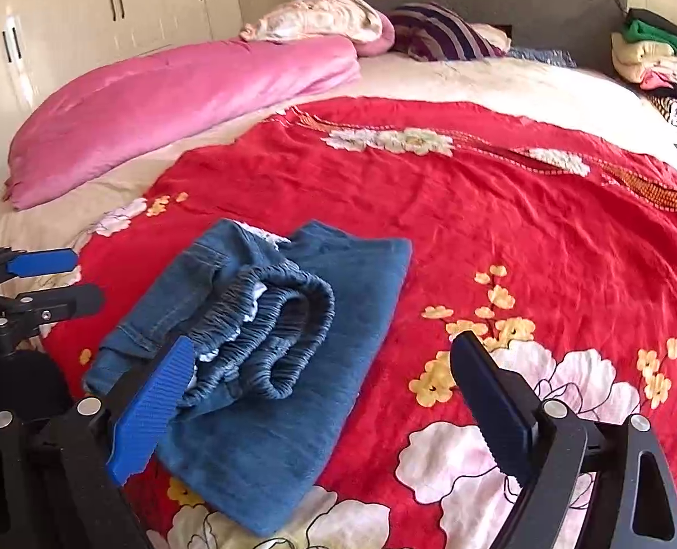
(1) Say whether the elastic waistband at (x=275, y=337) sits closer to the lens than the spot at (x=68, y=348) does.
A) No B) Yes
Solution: B
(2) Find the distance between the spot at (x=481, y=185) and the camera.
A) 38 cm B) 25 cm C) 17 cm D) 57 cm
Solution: A
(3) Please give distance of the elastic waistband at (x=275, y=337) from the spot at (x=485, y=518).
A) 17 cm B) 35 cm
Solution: A
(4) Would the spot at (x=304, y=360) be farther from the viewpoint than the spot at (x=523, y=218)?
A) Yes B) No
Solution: B
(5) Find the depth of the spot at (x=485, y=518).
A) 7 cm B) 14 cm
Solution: B
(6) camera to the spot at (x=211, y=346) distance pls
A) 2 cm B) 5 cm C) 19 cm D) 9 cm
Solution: C
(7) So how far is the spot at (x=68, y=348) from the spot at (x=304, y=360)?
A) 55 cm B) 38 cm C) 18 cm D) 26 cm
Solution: D
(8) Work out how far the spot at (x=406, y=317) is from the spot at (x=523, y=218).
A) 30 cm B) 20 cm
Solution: B
